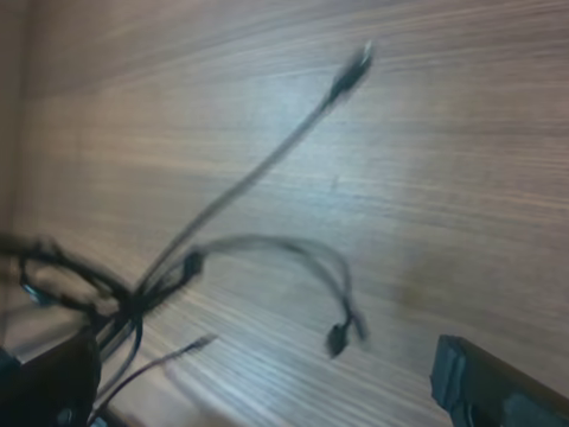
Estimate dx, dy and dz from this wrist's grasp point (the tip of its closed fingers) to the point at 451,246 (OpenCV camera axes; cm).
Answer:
(12.2, -1.1, 18.4)

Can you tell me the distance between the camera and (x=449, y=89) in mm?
281

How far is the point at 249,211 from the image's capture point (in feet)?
1.280

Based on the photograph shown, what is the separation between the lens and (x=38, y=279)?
0.686 m

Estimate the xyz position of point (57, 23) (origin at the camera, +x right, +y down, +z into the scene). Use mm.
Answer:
(-402, -337, 662)

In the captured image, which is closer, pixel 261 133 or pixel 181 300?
pixel 261 133

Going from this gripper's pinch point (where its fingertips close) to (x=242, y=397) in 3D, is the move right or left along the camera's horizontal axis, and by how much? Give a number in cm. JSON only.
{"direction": "left", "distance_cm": 4.0}

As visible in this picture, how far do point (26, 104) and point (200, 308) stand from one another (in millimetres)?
606

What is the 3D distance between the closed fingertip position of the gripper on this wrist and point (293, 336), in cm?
27.3

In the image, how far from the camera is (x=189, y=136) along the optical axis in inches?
17.60

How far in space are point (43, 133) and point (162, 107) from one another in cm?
35.4

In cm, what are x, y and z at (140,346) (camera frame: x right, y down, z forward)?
(-18.9, 17.5, 49.6)

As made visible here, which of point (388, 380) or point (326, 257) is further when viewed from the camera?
point (326, 257)

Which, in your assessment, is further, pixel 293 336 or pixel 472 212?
pixel 293 336

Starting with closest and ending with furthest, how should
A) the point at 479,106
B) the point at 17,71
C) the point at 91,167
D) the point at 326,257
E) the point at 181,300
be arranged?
the point at 479,106 < the point at 326,257 < the point at 181,300 < the point at 91,167 < the point at 17,71

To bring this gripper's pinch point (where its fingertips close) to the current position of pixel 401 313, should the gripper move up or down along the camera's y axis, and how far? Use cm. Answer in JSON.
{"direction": "down", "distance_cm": 4.3}

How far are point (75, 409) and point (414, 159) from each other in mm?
271

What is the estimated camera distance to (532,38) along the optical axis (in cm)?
25.2

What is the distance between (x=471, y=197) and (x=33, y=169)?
2.447ft

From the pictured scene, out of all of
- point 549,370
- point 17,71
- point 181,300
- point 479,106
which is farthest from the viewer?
point 17,71

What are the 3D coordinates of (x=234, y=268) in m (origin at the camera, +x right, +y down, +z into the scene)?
(-0.053, 0.057, 0.400)

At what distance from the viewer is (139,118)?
508 mm

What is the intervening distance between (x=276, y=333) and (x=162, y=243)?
193 mm

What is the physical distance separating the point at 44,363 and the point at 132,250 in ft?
1.532

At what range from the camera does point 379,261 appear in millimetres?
309

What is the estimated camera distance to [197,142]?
439 millimetres

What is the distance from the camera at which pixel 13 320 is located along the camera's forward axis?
29.58 inches
